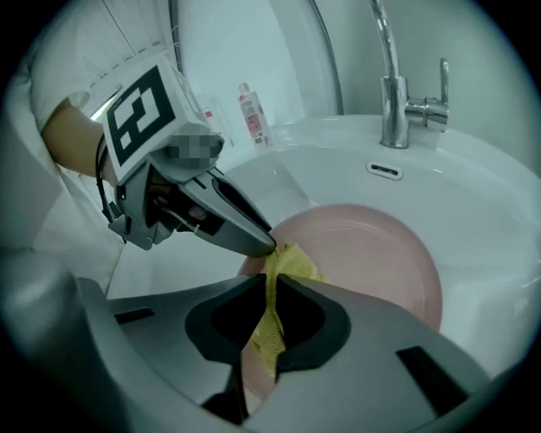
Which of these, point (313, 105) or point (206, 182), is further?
point (313, 105)

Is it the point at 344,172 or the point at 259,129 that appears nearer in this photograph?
the point at 344,172

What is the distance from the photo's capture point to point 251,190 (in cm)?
36.3

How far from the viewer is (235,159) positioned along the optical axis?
1.263 ft

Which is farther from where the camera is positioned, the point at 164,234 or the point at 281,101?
the point at 281,101

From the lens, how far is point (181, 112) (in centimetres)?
5.0

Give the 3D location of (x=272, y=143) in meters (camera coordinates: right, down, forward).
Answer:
(0.005, -0.229, 0.393)

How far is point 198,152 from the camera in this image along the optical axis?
0.092 m

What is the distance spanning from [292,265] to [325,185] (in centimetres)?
19.2

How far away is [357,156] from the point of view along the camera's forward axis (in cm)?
16.8

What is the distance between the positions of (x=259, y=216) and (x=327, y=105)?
450 millimetres

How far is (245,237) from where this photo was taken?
0.343 ft

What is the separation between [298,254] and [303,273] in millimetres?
19

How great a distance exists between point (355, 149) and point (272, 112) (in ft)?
1.326

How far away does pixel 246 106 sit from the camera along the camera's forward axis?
31.9 cm

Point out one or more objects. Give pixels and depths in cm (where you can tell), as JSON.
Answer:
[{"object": "pink-labelled bottle", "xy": [251, 114], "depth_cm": 33.4}, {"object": "pink plate", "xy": [372, 261]}, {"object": "yellow cloth", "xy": [270, 304]}]

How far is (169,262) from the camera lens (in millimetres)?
275

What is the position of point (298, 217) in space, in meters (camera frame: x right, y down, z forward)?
(0.032, 0.006, 0.145)
